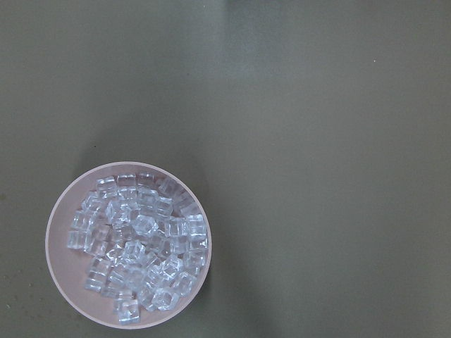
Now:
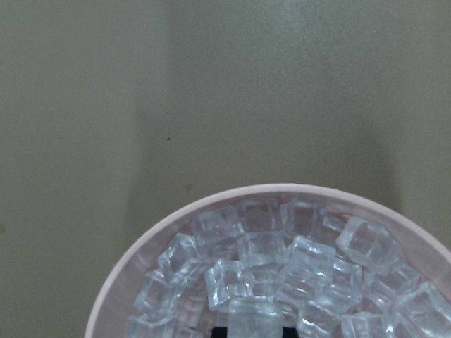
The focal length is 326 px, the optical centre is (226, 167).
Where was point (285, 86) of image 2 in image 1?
[153, 120]
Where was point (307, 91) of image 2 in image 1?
[164, 122]
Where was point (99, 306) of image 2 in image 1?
[52, 213]
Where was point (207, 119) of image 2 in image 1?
[114, 136]
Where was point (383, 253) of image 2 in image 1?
[178, 192]
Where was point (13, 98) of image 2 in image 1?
[11, 125]
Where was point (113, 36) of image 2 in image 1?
[66, 94]
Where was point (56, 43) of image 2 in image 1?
[36, 96]
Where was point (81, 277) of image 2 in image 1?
[47, 221]
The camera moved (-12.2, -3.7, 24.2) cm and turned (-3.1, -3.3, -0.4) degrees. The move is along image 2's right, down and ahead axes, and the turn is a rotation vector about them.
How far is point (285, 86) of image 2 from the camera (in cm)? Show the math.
In image 1: (153, 120)
Lens distortion: small
Without the rotation = (153, 120) rotated by (3.1, 3.3, 0.4) degrees = (172, 102)
Disparity in x = 172 - 285 = -113 px
Pixels from centre = 172 - 226 = -54 px
Depth = (focal length * move right - pixels from centre * move ahead) / disparity = (326 * (-12.2) - (-54) * 24.2) / (-113) = (-3977.2 - (-1306.8)) / (-113) = -2670.4 / (-113) = 23.6 cm
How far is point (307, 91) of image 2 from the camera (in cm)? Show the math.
In image 1: (164, 122)
Lens distortion: small
Without the rotation = (164, 122) rotated by (3.1, 3.3, 0.4) degrees = (183, 104)
Disparity in x = 183 - 307 = -124 px
Pixels from centre = 183 - 226 = -43 px
Depth = (focal length * move right - pixels from centre * move ahead) / disparity = (326 * (-12.2) - (-43) * 24.2) / (-124) = (-3977.2 - (-1040.6)) / (-124) = -2936.6 / (-124) = 23.7 cm
